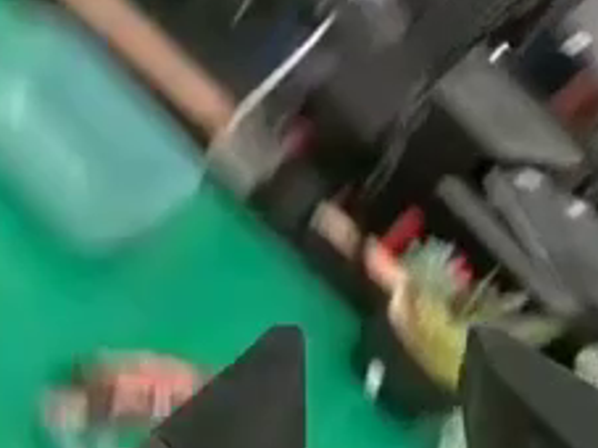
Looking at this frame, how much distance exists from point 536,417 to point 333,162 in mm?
636

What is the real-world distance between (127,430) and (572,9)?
0.734 metres

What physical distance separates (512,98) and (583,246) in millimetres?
279

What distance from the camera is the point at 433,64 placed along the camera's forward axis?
65.2cm

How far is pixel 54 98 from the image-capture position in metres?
0.587

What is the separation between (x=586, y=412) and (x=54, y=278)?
1.411 feet

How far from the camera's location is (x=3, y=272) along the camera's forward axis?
1.472 feet

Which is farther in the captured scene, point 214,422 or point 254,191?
point 254,191

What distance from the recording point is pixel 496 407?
8.8cm

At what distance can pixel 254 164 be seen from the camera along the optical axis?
2.484ft

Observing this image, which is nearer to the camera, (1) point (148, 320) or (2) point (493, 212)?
(1) point (148, 320)

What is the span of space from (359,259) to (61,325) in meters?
0.361

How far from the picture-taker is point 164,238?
59.5cm

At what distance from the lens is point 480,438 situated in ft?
0.306

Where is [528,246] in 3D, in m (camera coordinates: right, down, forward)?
(0.266, 0.026, 1.000)

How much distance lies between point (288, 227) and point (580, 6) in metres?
0.458

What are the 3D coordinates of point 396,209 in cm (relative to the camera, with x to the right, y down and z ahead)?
(11.1, -1.7, 98.5)

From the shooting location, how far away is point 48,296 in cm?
46.3

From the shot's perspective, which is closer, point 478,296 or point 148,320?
point 148,320

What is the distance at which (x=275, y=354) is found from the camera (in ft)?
0.305

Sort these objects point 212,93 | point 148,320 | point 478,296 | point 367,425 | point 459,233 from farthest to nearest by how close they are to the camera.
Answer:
point 459,233, point 212,93, point 478,296, point 367,425, point 148,320

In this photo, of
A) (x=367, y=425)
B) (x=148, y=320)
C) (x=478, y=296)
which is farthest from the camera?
(x=478, y=296)

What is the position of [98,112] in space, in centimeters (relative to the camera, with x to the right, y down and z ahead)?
(-13.8, -7.7, 58.3)
